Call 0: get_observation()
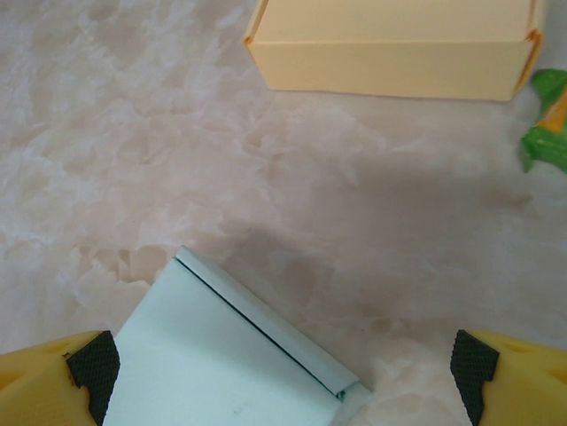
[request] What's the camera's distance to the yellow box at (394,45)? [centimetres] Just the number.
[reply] 17.5
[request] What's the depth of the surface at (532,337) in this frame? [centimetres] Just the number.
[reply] 15.1
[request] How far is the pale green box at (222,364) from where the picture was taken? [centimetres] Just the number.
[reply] 14.5
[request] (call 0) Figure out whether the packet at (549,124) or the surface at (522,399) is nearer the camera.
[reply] surface at (522,399)
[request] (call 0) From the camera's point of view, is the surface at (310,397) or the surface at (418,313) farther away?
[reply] surface at (418,313)
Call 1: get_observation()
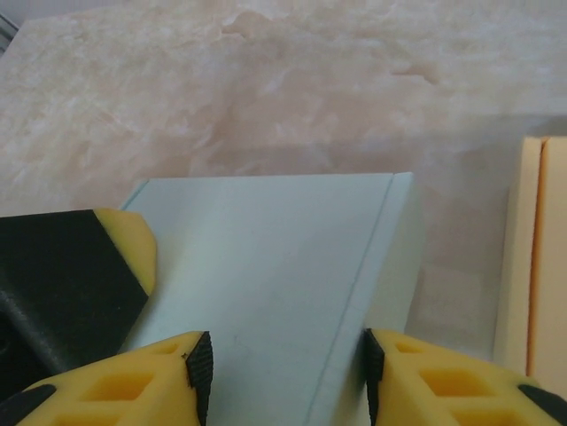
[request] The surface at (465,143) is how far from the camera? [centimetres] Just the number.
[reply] 18.1
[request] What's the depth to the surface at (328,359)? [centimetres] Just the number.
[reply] 8.9
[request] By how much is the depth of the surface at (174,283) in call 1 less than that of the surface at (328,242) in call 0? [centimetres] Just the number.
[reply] 6.9
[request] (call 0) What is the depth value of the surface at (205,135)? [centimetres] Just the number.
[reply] 24.6
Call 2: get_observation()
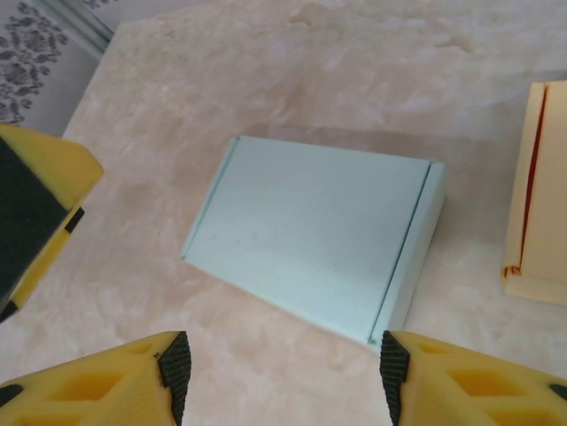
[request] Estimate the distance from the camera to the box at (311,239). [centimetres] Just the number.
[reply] 20.4
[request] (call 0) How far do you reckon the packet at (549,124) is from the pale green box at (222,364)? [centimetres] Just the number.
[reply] 18.1
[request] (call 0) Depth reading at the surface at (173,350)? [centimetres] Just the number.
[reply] 15.4
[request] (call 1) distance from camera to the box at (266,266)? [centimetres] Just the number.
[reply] 11.3
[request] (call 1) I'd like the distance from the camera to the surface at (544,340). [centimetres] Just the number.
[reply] 10.6
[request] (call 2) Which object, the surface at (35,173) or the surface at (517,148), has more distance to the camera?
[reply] surface at (517,148)
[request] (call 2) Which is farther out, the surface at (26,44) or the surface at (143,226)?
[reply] surface at (26,44)
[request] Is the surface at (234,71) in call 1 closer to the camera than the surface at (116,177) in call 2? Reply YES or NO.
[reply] YES
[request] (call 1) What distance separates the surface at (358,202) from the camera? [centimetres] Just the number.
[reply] 11.5
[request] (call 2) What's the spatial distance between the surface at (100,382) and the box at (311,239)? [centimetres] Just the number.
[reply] 14.5
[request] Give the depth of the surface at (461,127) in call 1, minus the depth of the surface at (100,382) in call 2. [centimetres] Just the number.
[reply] 11.5
